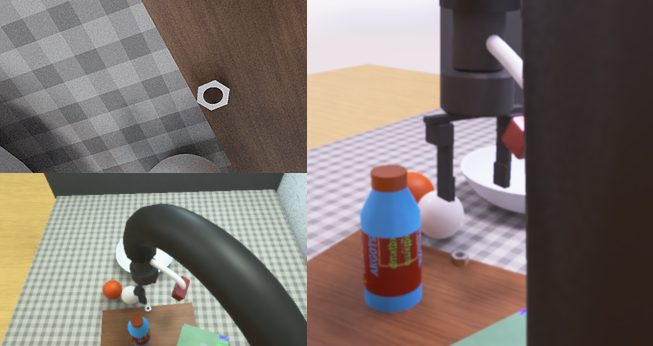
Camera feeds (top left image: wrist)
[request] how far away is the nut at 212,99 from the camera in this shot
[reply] 16.0 centimetres
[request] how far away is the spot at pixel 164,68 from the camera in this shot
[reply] 15.9 centimetres
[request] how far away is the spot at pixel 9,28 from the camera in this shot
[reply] 15.8 centimetres
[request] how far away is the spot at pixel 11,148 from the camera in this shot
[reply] 19.8 centimetres
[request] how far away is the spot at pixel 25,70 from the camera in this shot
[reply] 16.9 centimetres
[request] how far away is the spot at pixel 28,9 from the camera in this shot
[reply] 15.2 centimetres
